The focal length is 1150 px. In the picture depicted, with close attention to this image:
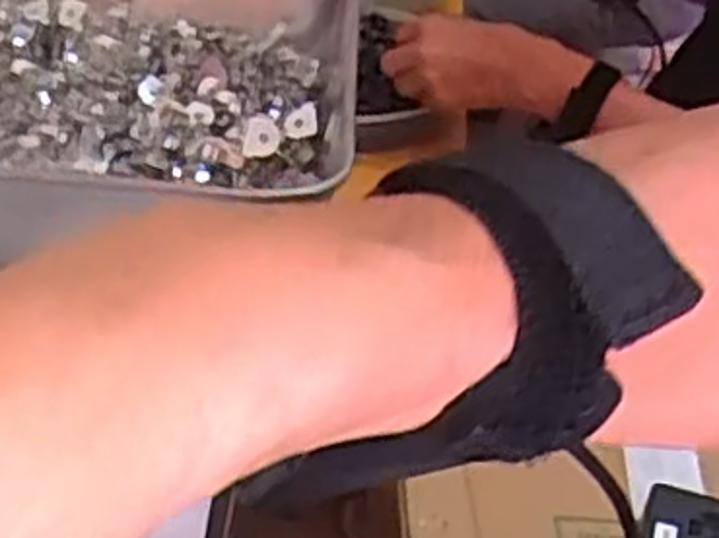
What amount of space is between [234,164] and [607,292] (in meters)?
0.19

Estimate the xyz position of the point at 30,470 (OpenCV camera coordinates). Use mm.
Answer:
(-48, 30, 165)

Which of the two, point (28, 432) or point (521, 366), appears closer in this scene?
point (28, 432)

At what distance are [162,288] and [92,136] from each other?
0.806 feet

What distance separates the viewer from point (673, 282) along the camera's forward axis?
0.21 meters

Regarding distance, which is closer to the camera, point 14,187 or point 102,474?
point 102,474

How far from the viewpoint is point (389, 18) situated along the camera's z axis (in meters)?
1.12

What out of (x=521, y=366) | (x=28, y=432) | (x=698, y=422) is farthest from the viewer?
(x=698, y=422)

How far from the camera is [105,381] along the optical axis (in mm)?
170

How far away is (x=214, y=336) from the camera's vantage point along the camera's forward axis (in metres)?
0.18

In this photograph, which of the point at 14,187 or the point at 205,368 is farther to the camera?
the point at 14,187

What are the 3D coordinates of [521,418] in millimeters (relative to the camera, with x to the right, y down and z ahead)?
(30, 28, 217)

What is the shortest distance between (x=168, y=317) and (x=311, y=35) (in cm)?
32.7

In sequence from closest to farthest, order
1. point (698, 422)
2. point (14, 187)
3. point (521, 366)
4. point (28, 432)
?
point (28, 432), point (521, 366), point (698, 422), point (14, 187)

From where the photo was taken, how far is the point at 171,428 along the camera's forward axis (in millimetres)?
174

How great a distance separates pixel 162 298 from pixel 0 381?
30 millimetres

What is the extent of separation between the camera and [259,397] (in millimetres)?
179

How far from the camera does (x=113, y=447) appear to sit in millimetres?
170

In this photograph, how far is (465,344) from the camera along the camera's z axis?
198mm

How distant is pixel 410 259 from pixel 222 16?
0.34 meters

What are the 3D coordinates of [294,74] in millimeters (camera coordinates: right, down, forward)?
(-24, -70, 427)

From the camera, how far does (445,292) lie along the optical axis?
0.20m

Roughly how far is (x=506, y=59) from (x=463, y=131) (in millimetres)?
64
